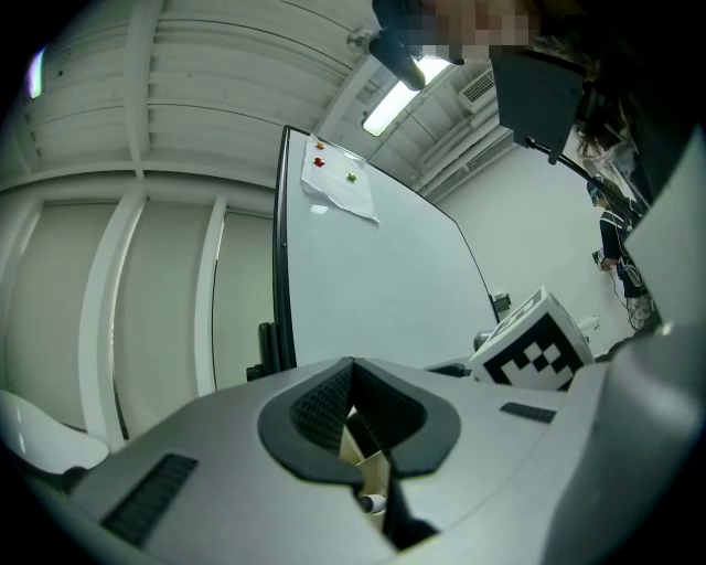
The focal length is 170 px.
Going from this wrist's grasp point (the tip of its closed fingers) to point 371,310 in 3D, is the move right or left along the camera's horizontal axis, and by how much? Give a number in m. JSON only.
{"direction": "right", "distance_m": 0.026}

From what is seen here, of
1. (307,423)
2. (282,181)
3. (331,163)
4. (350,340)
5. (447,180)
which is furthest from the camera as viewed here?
(447,180)

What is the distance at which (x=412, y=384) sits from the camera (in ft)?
0.227

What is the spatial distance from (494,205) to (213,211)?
2.884 m

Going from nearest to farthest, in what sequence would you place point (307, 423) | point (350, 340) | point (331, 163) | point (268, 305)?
point (307, 423) < point (350, 340) < point (331, 163) < point (268, 305)

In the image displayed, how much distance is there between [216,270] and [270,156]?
1232 millimetres

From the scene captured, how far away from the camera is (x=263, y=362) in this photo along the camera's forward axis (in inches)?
6.19

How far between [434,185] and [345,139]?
114.7cm

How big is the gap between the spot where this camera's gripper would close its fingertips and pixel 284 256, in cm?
18.3

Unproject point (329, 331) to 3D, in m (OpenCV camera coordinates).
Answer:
(-0.032, 0.072, 0.228)

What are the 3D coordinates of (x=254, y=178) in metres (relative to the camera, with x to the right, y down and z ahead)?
(-0.991, -1.043, 1.400)

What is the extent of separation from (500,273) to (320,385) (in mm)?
2085

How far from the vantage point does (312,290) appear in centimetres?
23.8

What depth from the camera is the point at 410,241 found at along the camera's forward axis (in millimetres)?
479

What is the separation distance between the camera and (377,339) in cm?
27.0

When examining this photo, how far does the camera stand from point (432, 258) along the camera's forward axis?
52.8 cm

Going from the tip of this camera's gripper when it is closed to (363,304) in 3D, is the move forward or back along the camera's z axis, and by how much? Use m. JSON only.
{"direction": "forward", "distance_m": 0.172}

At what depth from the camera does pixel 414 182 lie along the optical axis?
1708 millimetres

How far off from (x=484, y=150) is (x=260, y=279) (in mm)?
2862

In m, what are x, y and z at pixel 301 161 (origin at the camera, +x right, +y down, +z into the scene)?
(-0.120, -0.287, 0.343)

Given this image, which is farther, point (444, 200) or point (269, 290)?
point (444, 200)

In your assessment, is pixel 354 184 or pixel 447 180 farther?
pixel 447 180

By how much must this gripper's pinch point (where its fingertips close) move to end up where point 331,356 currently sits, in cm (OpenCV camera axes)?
(-3.6, 5.1, 10.5)

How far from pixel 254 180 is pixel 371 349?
1926 mm

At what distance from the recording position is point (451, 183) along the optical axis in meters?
1.802

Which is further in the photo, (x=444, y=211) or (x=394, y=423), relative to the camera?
(x=444, y=211)

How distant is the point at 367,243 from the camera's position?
1.160 ft
